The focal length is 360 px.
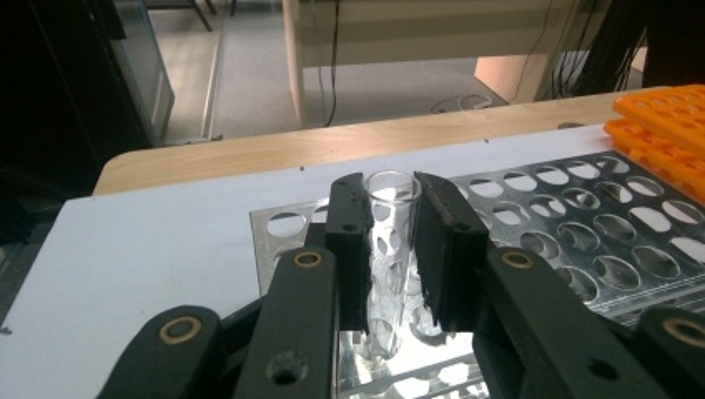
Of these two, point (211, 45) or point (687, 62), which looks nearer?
point (687, 62)

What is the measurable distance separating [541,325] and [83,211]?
349mm

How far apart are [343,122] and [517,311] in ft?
5.781

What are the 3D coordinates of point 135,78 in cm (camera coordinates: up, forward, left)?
(43.6, 129.1, 78.0)

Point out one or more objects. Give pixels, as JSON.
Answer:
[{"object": "glass tube", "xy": [391, 241]}]

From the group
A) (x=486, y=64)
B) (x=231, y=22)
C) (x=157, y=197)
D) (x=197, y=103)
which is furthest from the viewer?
(x=231, y=22)

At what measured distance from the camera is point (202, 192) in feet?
1.044

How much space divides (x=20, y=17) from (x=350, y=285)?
1211 mm

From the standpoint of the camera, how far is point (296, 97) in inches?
64.13

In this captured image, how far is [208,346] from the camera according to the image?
0.183 ft

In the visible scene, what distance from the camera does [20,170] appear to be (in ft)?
3.506

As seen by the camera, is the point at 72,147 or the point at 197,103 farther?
the point at 197,103

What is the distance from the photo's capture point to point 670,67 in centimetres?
115.6

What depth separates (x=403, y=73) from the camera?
7.423 ft

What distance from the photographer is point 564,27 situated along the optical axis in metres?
1.509

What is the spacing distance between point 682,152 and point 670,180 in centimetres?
2.7

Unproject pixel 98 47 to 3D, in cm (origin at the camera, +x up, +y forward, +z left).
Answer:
(45.0, 105.7, 74.7)

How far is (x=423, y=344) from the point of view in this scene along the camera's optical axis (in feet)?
0.440
